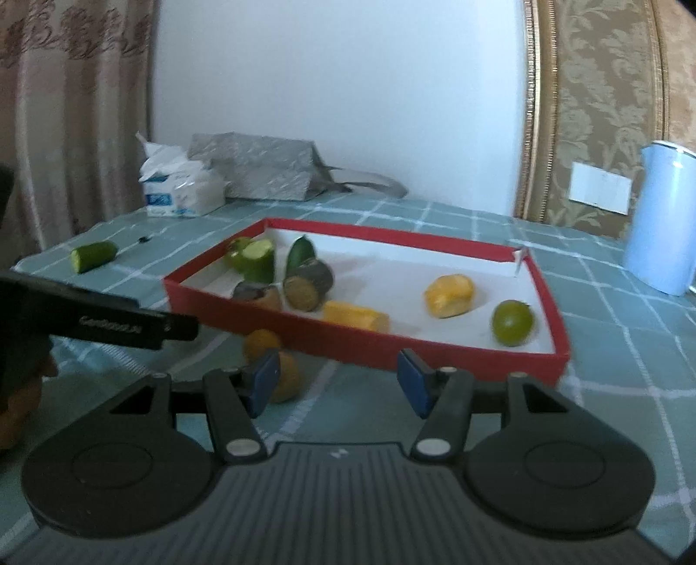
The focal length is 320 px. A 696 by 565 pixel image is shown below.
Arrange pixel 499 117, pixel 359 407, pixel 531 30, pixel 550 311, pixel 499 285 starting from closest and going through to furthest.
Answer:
pixel 359 407 → pixel 550 311 → pixel 499 285 → pixel 531 30 → pixel 499 117

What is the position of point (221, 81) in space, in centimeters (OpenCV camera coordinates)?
(-38.1, -63.5, 86.7)

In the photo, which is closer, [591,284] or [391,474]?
[391,474]

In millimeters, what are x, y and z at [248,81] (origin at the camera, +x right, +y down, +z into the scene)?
(-279, -603, 841)

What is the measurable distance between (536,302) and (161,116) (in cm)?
129.9

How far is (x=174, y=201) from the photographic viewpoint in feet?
1.702

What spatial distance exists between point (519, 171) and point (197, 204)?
661mm

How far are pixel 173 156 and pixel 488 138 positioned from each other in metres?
0.708

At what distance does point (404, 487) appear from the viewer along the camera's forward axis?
0.150 ft

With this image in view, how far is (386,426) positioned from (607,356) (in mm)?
215

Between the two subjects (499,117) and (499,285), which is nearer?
(499,285)

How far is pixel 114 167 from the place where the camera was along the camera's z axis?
0.910 meters

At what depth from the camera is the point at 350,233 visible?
15.04 inches

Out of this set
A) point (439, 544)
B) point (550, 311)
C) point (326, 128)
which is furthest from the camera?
point (326, 128)

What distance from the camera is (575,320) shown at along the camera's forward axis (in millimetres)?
261

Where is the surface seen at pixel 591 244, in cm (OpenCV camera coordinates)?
(46.8, -5.9, 46.7)

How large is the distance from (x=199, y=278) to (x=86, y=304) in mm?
177

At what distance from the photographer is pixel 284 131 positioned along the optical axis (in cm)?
87.0

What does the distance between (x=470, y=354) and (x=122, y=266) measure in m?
0.399

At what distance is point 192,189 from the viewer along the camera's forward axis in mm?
504

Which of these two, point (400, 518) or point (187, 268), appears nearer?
point (400, 518)

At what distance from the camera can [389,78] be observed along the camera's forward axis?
0.715 m

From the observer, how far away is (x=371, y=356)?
20.6cm
